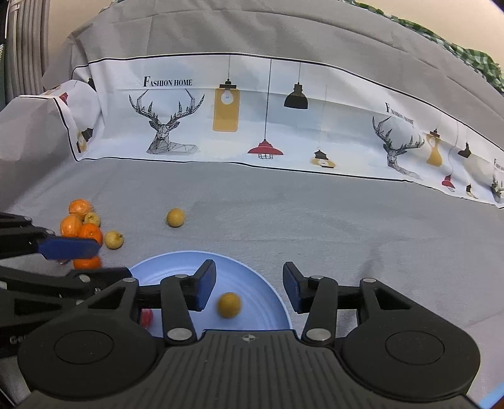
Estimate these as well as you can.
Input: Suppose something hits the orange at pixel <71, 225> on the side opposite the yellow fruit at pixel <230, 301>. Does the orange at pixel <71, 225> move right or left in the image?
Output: right
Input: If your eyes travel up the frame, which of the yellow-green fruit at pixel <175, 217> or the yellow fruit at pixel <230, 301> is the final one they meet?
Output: the yellow-green fruit
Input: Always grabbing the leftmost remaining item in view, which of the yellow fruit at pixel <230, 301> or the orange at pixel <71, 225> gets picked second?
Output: the yellow fruit
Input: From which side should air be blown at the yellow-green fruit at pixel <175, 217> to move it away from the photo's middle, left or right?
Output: right
